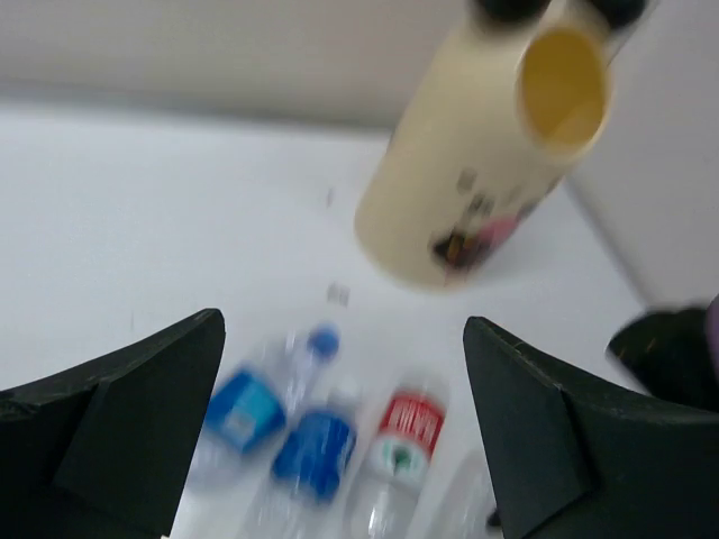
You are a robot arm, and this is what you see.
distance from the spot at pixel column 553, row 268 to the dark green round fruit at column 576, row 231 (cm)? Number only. not in frame
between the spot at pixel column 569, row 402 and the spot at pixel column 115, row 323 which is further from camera spot at pixel column 115, row 323
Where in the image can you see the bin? column 472, row 168
